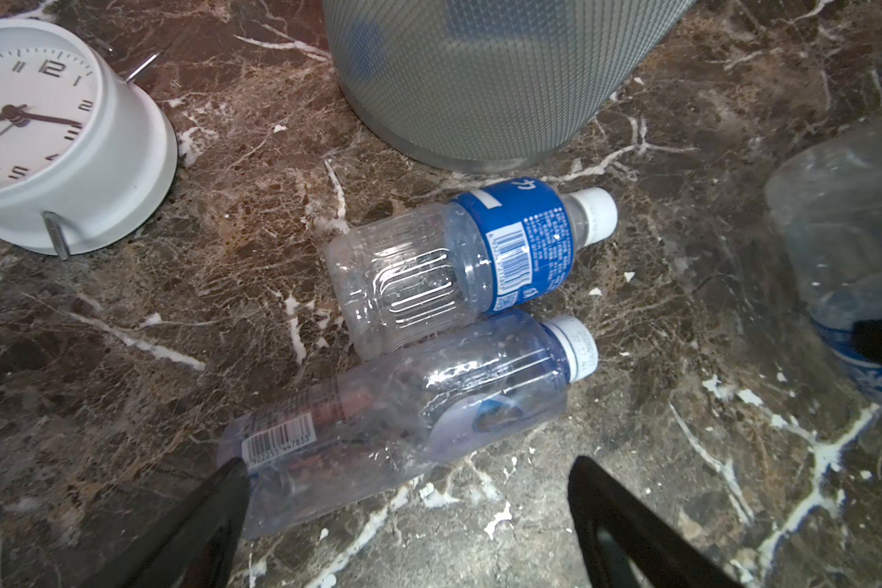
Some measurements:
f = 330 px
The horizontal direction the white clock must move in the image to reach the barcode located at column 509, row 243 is right.
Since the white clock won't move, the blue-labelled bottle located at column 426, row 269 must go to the left in the image to meet it.
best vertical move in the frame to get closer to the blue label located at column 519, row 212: up
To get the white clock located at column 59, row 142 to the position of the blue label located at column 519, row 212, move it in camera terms 0.236 metres right, 0.037 metres down and 0.013 metres back.
